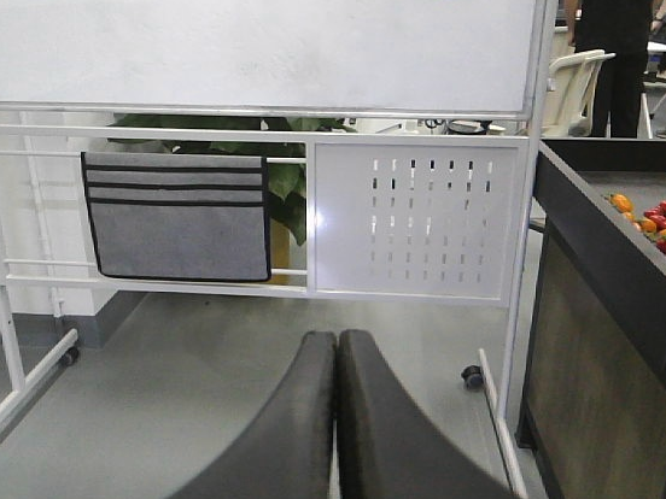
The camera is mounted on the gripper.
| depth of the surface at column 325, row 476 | 0.07 meters |
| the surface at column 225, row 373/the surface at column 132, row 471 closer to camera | the surface at column 132, row 471 |
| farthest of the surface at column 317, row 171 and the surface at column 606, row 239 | the surface at column 317, row 171 |
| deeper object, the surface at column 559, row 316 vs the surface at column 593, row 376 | the surface at column 559, row 316 |
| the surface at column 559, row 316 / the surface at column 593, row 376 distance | 0.19 meters |
